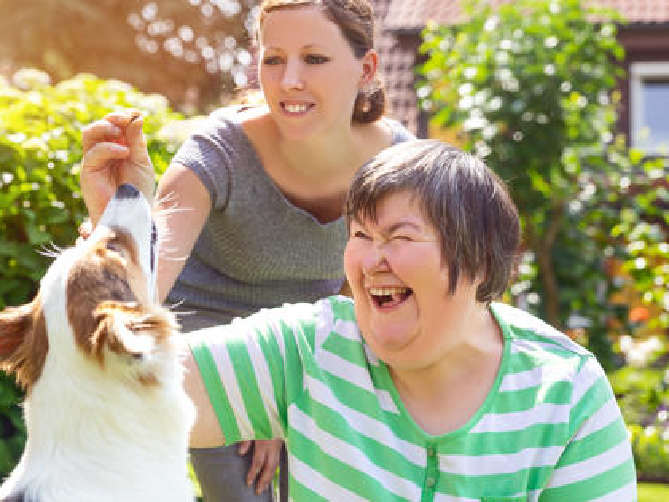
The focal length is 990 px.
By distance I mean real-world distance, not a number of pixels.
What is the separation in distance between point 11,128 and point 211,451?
5.66 feet

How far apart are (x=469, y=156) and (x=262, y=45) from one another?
100 cm

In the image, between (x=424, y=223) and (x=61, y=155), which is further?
(x=61, y=155)

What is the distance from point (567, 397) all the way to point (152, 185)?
44.1 inches

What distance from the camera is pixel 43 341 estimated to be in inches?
80.9

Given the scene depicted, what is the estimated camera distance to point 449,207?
6.70 feet

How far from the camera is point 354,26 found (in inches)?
117

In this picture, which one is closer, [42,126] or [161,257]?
[161,257]

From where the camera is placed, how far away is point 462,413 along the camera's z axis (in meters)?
2.12

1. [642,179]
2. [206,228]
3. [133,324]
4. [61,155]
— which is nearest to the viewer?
[133,324]

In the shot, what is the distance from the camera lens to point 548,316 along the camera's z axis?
7.83 metres

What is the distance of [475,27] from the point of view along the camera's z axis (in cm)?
787

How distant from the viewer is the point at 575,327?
26.7 feet

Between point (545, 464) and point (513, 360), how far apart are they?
236 mm

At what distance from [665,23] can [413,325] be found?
45.1 feet

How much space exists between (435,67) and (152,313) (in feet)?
21.3

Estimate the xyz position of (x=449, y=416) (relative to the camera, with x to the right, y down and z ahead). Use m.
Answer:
(0.25, 0.35, 2.12)

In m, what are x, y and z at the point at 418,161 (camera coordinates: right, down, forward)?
(0.17, -0.19, 2.08)

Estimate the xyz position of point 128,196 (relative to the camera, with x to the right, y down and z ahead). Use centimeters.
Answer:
(-47, -12, 227)

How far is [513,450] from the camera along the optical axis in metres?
2.06

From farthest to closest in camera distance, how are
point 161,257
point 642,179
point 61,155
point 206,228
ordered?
point 642,179 → point 61,155 → point 206,228 → point 161,257

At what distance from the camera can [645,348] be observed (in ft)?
25.1

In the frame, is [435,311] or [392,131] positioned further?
[392,131]
